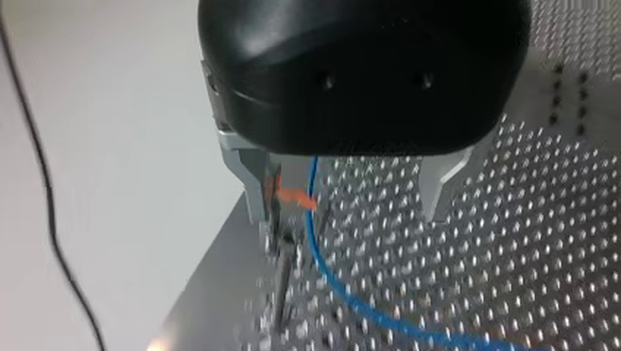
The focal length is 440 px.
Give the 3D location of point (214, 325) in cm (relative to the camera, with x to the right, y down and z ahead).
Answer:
(-7.3, 9.8, 32.2)

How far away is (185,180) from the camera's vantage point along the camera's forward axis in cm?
39.5

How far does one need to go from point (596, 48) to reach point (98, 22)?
605 millimetres

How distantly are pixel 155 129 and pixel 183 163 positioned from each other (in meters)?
0.05

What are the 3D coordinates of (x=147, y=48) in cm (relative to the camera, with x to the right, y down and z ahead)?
(-18.3, -15.3, 48.6)

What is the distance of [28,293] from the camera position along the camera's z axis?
326 mm

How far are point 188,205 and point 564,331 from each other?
32.1cm

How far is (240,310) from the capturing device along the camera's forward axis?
330mm

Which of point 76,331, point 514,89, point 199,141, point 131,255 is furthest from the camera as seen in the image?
point 514,89

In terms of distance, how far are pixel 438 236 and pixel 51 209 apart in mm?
299

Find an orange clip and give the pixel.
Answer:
[293, 198]

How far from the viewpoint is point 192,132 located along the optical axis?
0.43 metres

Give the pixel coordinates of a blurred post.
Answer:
[283, 282]

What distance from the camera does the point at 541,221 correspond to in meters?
0.41

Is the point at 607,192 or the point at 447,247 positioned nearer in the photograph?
the point at 447,247

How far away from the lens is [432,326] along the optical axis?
340 mm

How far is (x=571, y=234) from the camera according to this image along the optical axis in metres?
0.40

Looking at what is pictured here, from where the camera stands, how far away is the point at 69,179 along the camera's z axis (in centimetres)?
38.4
